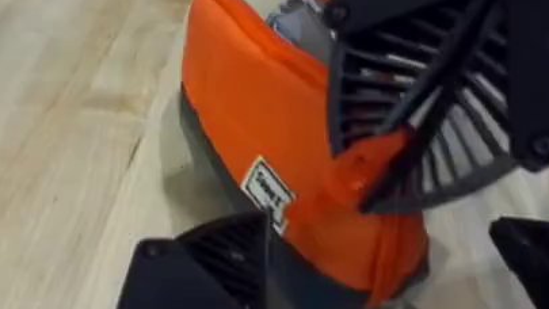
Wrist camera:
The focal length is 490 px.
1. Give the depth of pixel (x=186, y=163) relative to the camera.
Around 33.1 centimetres
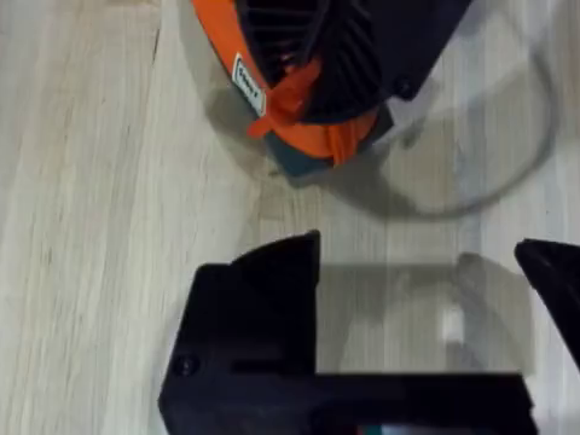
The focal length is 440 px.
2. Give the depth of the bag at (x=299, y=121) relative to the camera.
Around 21.4 centimetres
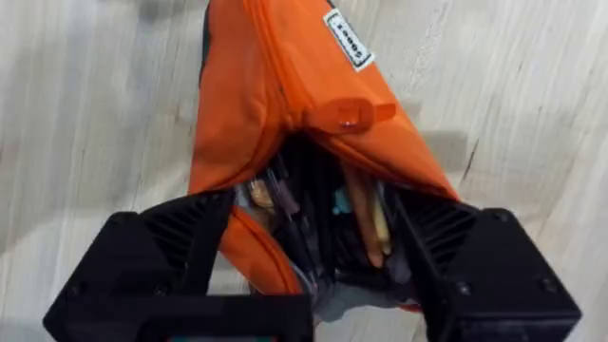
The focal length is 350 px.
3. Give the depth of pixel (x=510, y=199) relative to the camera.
Around 25.0 centimetres
